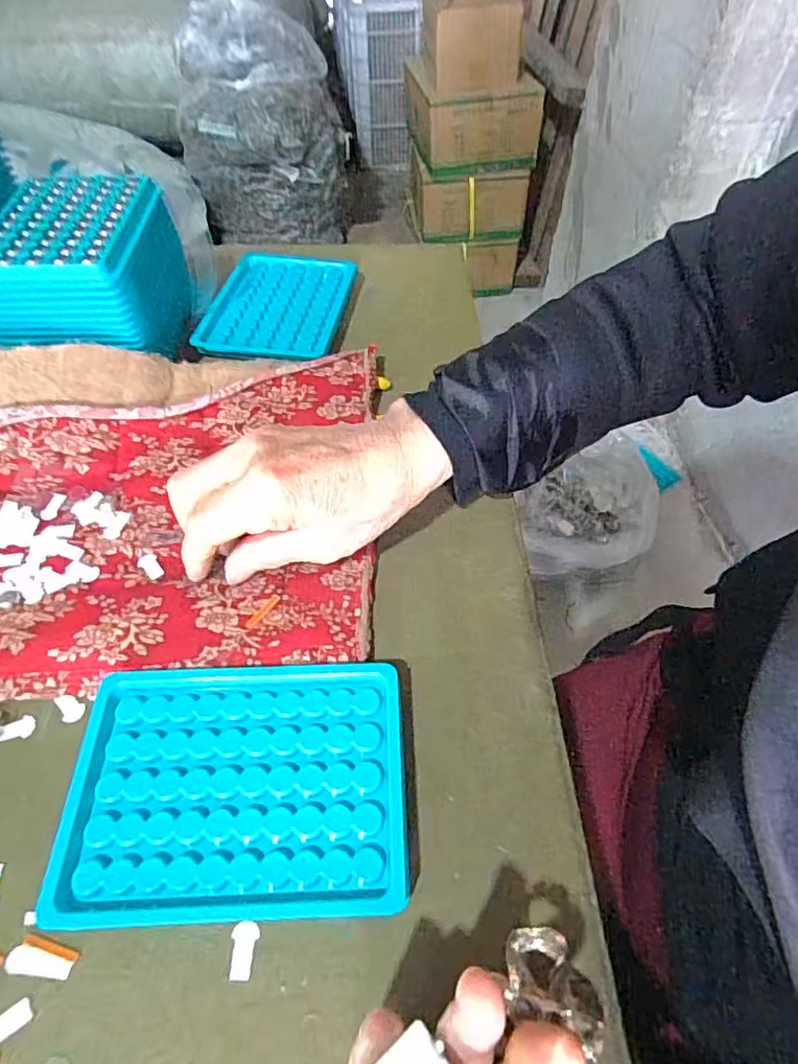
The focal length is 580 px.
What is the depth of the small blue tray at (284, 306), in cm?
44.3
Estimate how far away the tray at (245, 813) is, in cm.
24.0
